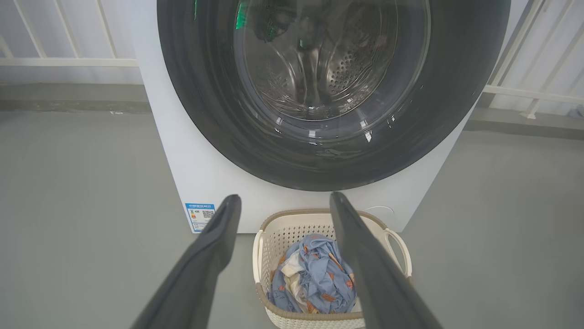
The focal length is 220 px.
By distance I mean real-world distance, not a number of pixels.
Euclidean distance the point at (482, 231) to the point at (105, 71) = 65.7 inches
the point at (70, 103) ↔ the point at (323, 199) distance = 47.7 inches
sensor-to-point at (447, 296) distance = 19.3 inches
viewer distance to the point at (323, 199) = 20.1 inches
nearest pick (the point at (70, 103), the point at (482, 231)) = the point at (482, 231)
